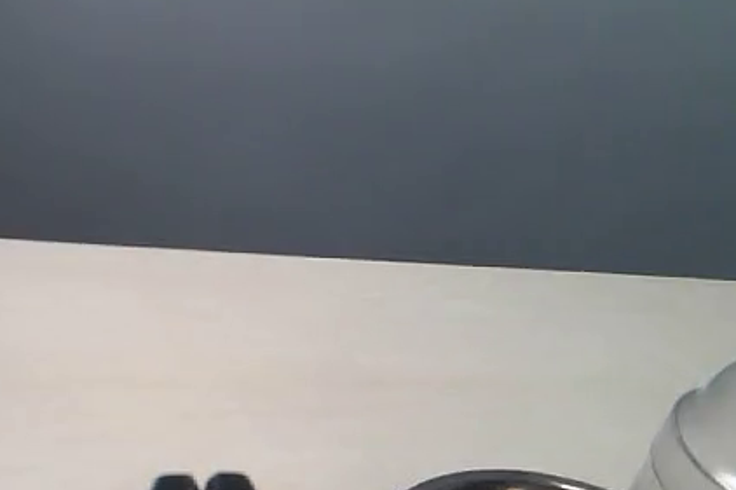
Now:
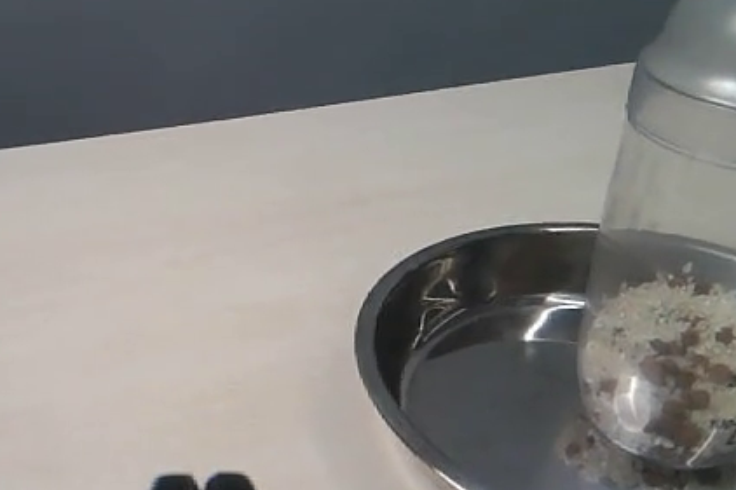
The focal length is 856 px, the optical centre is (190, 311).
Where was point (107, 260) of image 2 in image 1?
[123, 398]
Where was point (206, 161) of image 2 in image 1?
[237, 299]
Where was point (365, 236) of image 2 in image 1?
[375, 426]
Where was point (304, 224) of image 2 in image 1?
[319, 398]
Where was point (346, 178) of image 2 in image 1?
[368, 352]
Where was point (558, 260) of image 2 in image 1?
out of view
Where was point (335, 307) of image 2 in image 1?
out of view
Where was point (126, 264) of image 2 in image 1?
[141, 406]
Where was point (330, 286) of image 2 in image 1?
[332, 480]
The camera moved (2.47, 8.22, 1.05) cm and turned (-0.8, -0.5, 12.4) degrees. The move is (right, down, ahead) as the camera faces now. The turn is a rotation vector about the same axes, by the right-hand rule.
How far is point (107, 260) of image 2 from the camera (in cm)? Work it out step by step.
Match in image 1: (123, 398)
Lens distortion: small
Without the rotation = (123, 398) rotated by (0.8, 0.5, -12.4) degrees = (149, 398)
Parallax in y = 398 - 260 = 138 px
Pixels from centre = 398 - 311 = 87 px
Depth = (focal length * move down - pixels from centre * move ahead) / parallax = (856 * 8.22 - 87 * 1.05) / 138 = (7036.32 - 91.35) / 138 = 6944.97 / 138 = 50.3 cm
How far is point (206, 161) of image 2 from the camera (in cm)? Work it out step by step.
Match in image 1: (237, 299)
Lens distortion: small
Without the rotation = (237, 299) rotated by (0.8, 0.5, -12.4) degrees = (239, 276)
Parallax in y = 276 - 161 = 115 px
Pixels from centre = 276 - 311 = -35 px
Depth = (focal length * move down - pixels from centre * move ahead) / parallax = (856 * 8.22 - (-35) * 1.05) / 115 = (7036.32 - (-36.75)) / 115 = 7073.07 / 115 = 61.5 cm
